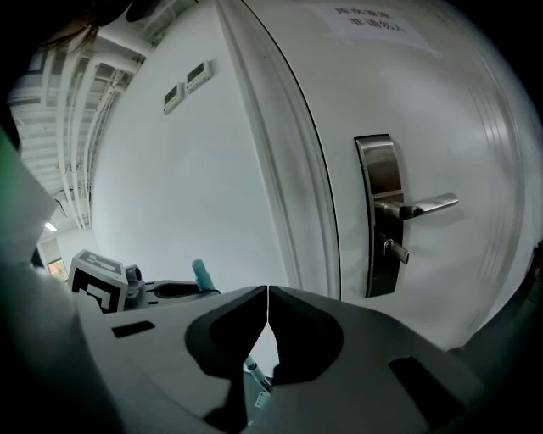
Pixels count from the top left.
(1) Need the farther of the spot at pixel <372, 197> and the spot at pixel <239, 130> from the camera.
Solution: spot at pixel <239, 130>
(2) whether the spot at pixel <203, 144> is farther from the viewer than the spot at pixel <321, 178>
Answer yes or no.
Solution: Yes
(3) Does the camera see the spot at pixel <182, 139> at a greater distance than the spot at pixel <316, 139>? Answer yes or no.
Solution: Yes
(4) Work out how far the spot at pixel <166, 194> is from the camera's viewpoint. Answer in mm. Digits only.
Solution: 322
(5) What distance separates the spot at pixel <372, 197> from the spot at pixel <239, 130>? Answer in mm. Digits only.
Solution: 275
